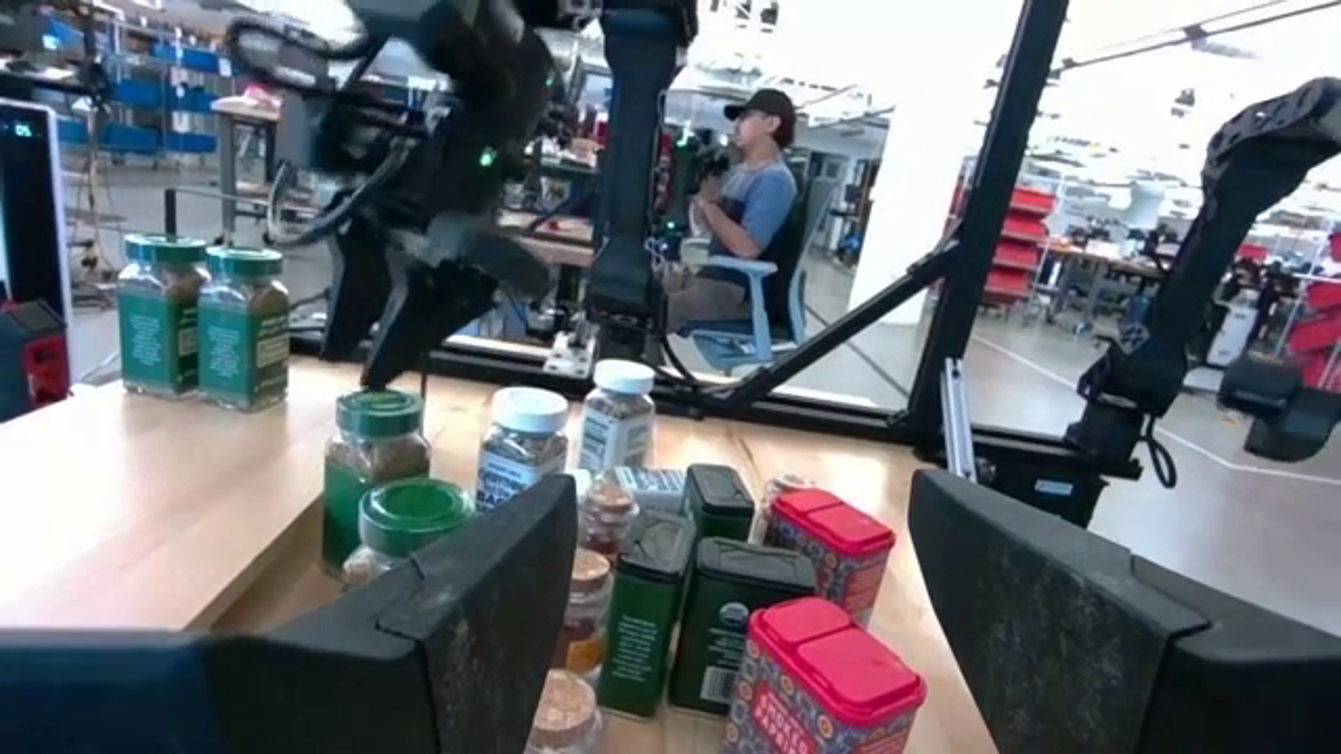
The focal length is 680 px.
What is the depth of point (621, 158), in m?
0.659
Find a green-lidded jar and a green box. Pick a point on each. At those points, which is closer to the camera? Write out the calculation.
Green-lidded jar: pixel (160, 281), depth ≈ 45.3 cm
Green box: pixel (751, 577), depth ≈ 31.5 cm
Comparison: 31.5 < 45.3
Closer to the camera: green box
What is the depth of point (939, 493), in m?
0.096
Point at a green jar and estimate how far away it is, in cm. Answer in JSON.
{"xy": [380, 451], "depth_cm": 34.6}
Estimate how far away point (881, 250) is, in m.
4.187
